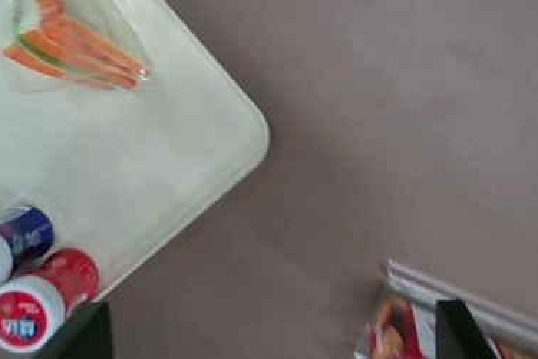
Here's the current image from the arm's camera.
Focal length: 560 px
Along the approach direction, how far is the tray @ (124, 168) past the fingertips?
about 31.7 centimetres

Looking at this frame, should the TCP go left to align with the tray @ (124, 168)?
yep

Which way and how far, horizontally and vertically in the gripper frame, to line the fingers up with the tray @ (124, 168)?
left by 15.4 centimetres, down by 3.3 centimetres

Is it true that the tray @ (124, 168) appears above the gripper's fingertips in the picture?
yep

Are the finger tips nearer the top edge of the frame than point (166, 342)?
yep

